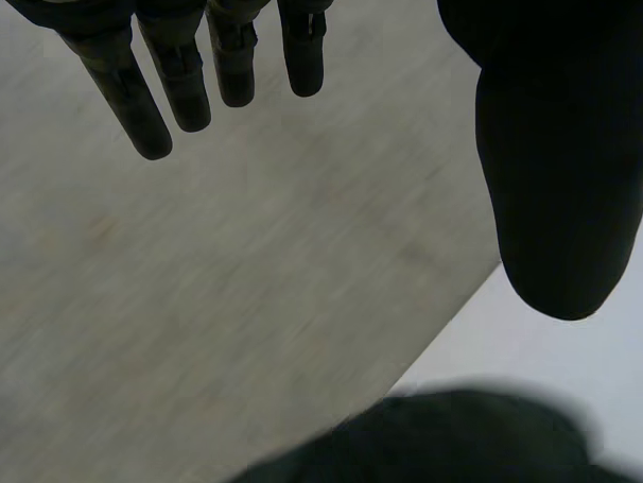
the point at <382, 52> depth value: 0.625 m.
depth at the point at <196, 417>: 0.506 m.
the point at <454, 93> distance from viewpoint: 0.646 m.
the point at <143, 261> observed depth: 0.512 m.
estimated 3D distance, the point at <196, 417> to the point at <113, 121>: 0.385 m.
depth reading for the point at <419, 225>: 0.607 m.
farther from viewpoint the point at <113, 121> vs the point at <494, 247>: The point at <494, 247>.
